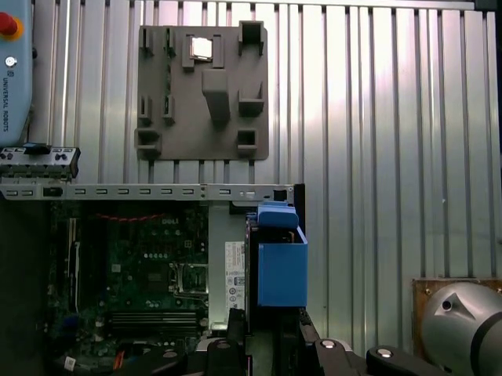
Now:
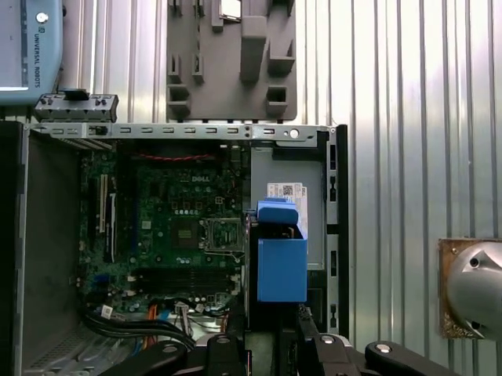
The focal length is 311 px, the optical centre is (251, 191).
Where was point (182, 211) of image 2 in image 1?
[151, 255]
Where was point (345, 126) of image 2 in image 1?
[303, 184]
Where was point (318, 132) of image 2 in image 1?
[275, 192]
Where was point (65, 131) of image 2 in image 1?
[19, 193]
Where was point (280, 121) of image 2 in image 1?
[251, 162]
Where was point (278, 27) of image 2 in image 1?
[250, 66]
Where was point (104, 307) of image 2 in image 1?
[67, 358]
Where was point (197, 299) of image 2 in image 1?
[166, 344]
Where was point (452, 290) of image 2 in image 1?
[425, 331]
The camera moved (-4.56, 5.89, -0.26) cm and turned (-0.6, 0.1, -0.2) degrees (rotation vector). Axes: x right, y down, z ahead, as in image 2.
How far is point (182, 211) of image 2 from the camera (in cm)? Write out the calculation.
Same point in image 1: (151, 255)
Lens distortion: small
With the camera's turn undone = (151, 255) rotated by (0.6, -0.1, 0.2) degrees = (150, 251)
Shift in y = 251 - 211 = 40 px
Pixels from centre = 251 - 191 = 60 px
Depth = (focal length × move down - pixels from centre × move ahead) / shift = (311 × 5.89 - 60 × (-0.26)) / 40 = (1831.79 - (-15.6)) / 40 = 1847.39 / 40 = 46.2 cm
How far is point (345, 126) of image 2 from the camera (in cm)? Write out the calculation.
Same point in image 1: (303, 184)
Lens distortion: small
With the camera's turn undone = (303, 184) rotated by (0.6, -0.1, 0.2) degrees = (302, 181)
Shift in y = 181 - 126 = 55 px
Pixels from centre = 181 - 191 = -10 px
Depth = (focal length × move down - pixels from centre × move ahead) / shift = (311 × 5.89 - (-10) × (-0.26)) / 55 = (1831.79 - 2.6) / 55 = 1829.19 / 55 = 33.3 cm
